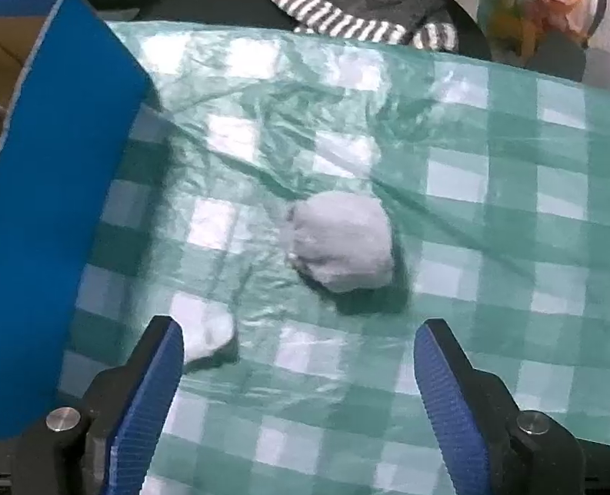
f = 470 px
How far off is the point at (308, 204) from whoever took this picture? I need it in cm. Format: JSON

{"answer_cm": 22.9}

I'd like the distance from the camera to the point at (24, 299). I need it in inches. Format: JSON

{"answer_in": 9.0}

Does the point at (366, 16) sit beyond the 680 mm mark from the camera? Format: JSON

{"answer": false}

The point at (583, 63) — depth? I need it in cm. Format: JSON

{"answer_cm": 34.8}

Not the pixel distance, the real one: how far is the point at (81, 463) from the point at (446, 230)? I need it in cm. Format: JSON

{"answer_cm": 23.3}

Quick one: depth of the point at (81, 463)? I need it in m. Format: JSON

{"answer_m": 0.071}

